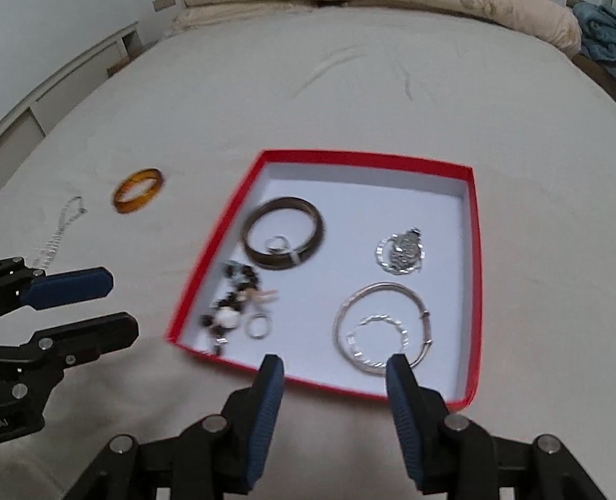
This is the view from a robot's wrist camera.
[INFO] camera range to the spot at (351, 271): 24.7 cm
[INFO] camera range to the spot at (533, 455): 5.2 cm
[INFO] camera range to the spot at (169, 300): 26.0 cm
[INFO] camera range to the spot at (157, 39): 161.9 cm
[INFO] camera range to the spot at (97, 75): 138.6 cm
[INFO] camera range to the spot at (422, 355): 19.4 cm
